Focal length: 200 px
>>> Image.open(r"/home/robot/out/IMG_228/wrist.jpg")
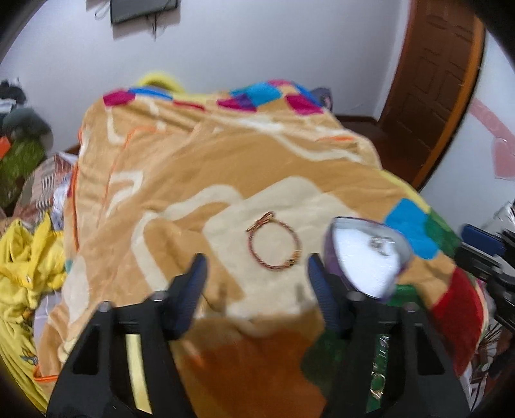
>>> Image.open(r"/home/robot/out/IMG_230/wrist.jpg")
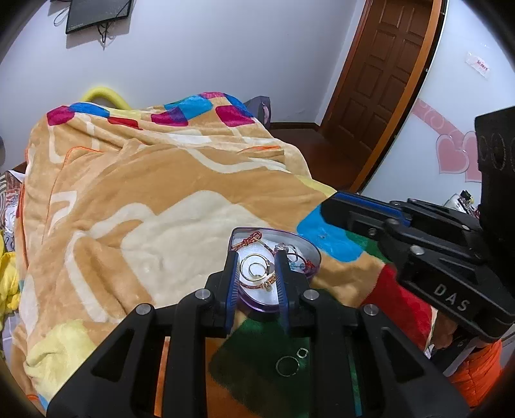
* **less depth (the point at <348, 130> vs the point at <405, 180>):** point at <405, 180>
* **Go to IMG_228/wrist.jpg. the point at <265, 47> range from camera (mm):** 977
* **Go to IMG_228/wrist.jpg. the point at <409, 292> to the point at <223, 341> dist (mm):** 187
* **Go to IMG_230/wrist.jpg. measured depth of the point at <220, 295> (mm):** 80
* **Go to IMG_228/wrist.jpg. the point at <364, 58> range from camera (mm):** 1160
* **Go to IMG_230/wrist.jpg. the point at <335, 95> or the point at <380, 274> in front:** point at <380, 274>
